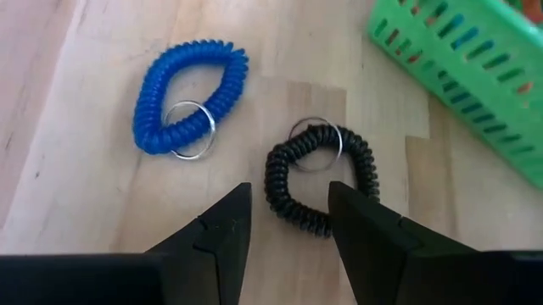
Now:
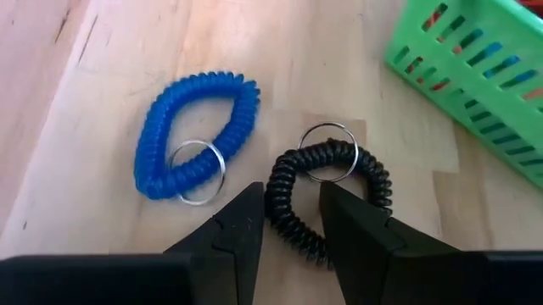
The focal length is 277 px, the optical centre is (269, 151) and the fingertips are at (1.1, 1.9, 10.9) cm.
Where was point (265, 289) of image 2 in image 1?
[261, 254]
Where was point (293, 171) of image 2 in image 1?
[286, 161]
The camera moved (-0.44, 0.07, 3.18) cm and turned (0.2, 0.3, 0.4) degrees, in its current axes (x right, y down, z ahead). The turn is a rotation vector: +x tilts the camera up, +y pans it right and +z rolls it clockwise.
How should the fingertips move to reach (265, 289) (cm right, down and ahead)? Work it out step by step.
In image 1: (261, 254)
Lens distortion: small
Corrected for the turn = (261, 254) rotated by (-0.2, -0.3, -0.4) degrees = (260, 255)
Disparity in y = 255 - 289 = -34 px
Pixels from centre = 255 - 151 = 104 px
Depth = (focal length * move down - pixels from centre * move ahead) / disparity = (277 * 0.07 - 104 * 3.18) / (-34) = (19.39 - 330.72) / (-34) = -311.33 / (-34) = 9.2 cm
Right of the camera = (x - centre x) * depth / focal length = (265 - 269) * 9.2 / 277 = -0.1 cm
Down from the camera = (y - centre y) * depth / focal length = (289 - 151) * 9.2 / 277 = 4.6 cm
From the fingertips = (right, down, depth) - fingertips = (-0.1, 4.6, 9.2) - (1.1, 1.9, 10.9) = (-1.2, 2.7, -1.7) cm
Between the fingers? no
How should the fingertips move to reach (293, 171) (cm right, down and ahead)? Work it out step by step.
In image 1: (286, 161)
Lens distortion: small
Corrected for the turn = (286, 161) rotated by (-0.2, -0.3, -0.4) degrees = (285, 162)
Disparity in y = 162 - 171 = -9 px, too small to triangulate
Depth: about 9.7 cm
Right of the camera = (x - centre x) * depth / focal length = (293 - 269) * 9.7 / 277 = 0.8 cm
Down from the camera = (y - centre y) * depth / focal length = (171 - 151) * 9.7 / 277 = 0.7 cm
From the fingertips = (right, down, depth) - fingertips = (0.8, 0.7, 9.7) - (1.1, 1.9, 10.9) = (-0.3, -1.2, -1.2) cm
Between the fingers? maybe
